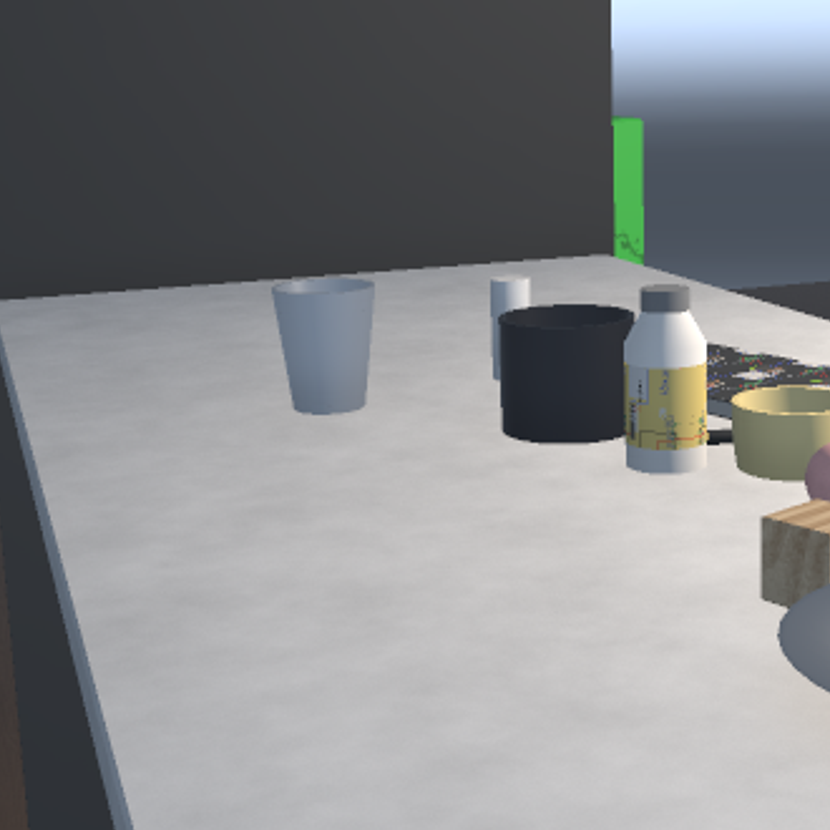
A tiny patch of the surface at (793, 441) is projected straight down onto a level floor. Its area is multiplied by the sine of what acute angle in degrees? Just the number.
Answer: 3
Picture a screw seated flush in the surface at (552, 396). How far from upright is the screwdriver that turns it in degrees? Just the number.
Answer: 90
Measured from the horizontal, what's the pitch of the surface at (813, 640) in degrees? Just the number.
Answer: 25
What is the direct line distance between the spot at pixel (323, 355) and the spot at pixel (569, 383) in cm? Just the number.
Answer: 19.6
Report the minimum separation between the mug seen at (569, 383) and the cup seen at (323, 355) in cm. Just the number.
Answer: 10.9
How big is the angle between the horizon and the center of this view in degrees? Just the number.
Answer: 13
